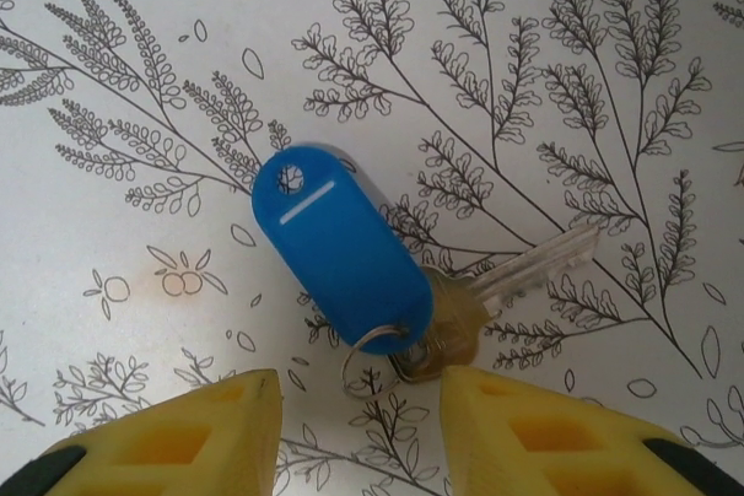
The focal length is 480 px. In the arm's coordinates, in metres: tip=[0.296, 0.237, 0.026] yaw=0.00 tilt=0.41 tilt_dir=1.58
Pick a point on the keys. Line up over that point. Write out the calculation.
Keys: pixel (341, 244)
Spot straight below the gripper: (360, 365)
Error right in the image: about -0.003 m
Error up in the image: about 0.028 m
Image right, in the arm's axes = (cos(yaw), sin(yaw)) = (cos(0.00), sin(0.00)) = (1.000, 0.000)
Image up, in the arm's axes = (-sin(yaw), cos(yaw)) = (0.000, 1.000)
Move = error right * image right + error up * image up = -0.003 * (1.000, 0.000) + 0.028 * (0.000, 1.000) = (-0.003, 0.028) m
Goal = tip + move = (0.296, 0.237) + (-0.003, 0.028) = (0.293, 0.265) m
Distance to move = sqrt((-0.003)^2 + 0.028^2) = 0.028 m
Lined up before the move (within 0.02 m)? 0.028 >= 0.02, so no
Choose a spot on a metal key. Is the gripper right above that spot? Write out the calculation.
Metal key: pixel (535, 269)
Spot straight below the gripper: (360, 365)
Error right in the image: about 0.039 m
Error up in the image: about 0.021 m
Image right, in the arm's axes = (cos(yaw), sin(yaw)) = (cos(0.00), sin(0.00)) = (1.000, 0.000)
Image up, in the arm's axes = (-sin(yaw), cos(yaw)) = (0.000, 1.000)
Move = error right * image right + error up * image up = 0.039 * (1.000, 0.000) + 0.021 * (0.000, 1.000) = (0.039, 0.021) m
Goal = tip + move = (0.296, 0.237) + (0.039, 0.021) = (0.335, 0.258) m
Distance to move = sqrt(0.039^2 + 0.021^2) = 0.044 m
Lined up (within 0.02 m)? 0.044 >= 0.02, so no
